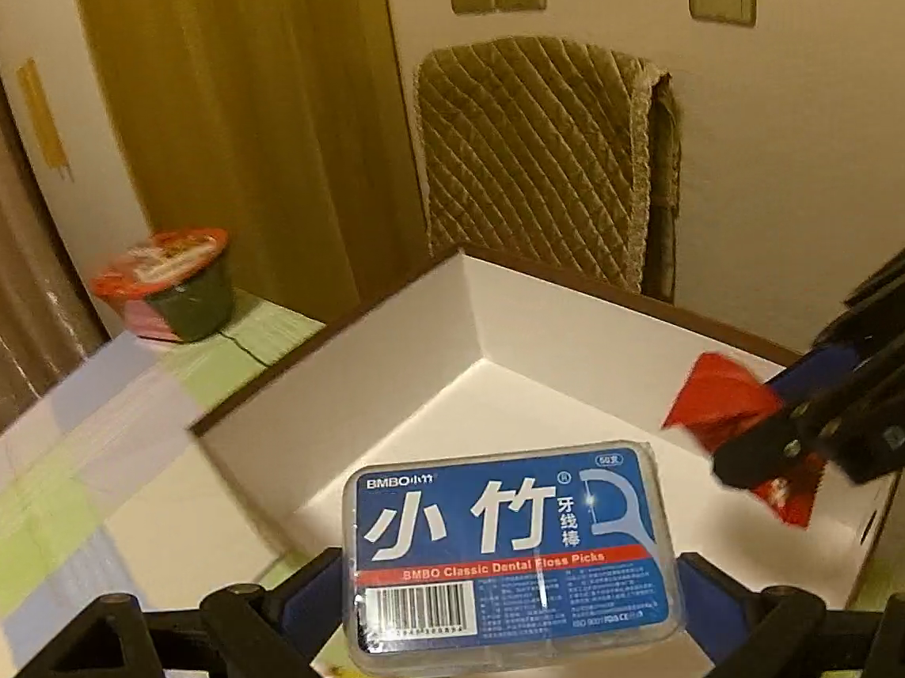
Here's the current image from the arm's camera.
Tell me: the red packet near (721, 399) or the blue dental floss pick box near (523, 559), which is nearer the camera? the blue dental floss pick box
What's the blue dental floss pick box near (523, 559)'s width (centimeters)? approx. 5.3 cm
What's the physical length of the blue dental floss pick box near (523, 559) (centimeters)? approx. 8.0 cm
